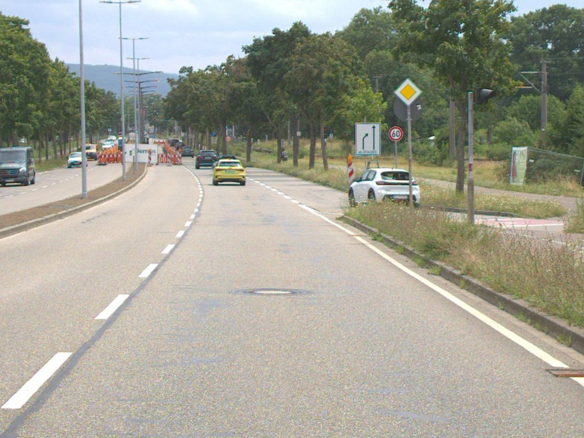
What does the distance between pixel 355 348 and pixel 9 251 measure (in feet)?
48.7

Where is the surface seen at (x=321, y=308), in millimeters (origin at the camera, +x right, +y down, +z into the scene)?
(322, 943, 17733)

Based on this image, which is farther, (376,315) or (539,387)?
(376,315)

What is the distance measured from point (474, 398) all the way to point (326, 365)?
1863mm

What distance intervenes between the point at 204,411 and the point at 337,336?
4.55m

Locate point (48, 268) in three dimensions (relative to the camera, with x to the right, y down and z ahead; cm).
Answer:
(-352, 71, 2389)

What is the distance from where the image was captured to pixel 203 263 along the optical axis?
25.1m

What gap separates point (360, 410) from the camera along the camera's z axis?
34.0ft

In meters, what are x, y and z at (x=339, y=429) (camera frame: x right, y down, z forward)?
(0.27, 1.20, 9.57)

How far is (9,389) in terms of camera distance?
11.1 metres

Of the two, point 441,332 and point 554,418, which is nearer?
point 554,418

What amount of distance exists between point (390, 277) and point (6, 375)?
11244 millimetres

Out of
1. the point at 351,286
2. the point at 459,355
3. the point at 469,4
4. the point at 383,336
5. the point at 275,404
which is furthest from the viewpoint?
the point at 469,4

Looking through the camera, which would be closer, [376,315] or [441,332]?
[441,332]

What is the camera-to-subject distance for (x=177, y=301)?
18377 millimetres

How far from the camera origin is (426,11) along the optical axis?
61059 mm

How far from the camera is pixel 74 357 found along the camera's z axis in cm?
1294

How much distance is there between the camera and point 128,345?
13.8 metres

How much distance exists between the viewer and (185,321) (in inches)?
629

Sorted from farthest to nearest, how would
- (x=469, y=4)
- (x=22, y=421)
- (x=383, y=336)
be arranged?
1. (x=469, y=4)
2. (x=383, y=336)
3. (x=22, y=421)

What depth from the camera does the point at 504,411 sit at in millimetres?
10350

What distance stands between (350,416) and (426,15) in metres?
52.2

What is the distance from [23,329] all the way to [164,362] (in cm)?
280
